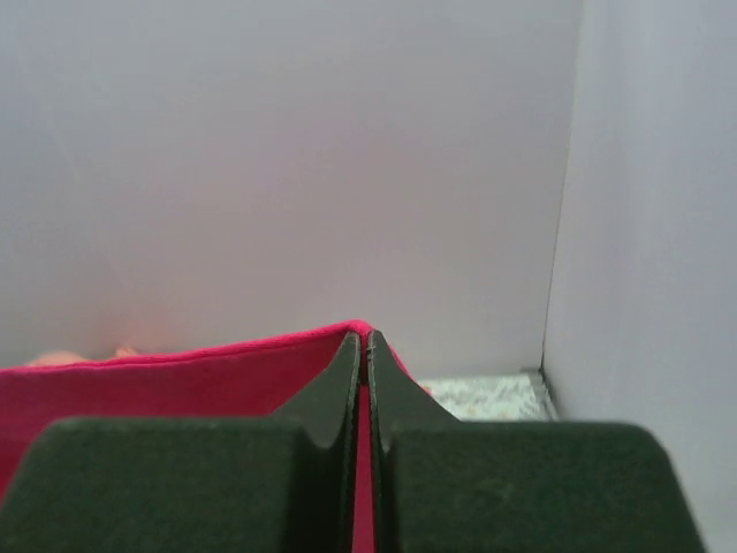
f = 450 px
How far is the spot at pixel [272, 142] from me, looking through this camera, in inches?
Approximately 28.2 inches
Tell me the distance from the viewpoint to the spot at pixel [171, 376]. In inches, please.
Approximately 6.5 inches
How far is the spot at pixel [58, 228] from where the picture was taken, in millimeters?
Approximately 818 millimeters
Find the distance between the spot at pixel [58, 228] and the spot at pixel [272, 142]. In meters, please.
Approximately 0.445 meters
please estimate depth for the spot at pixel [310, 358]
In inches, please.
Approximately 6.2 inches
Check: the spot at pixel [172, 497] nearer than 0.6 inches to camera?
No
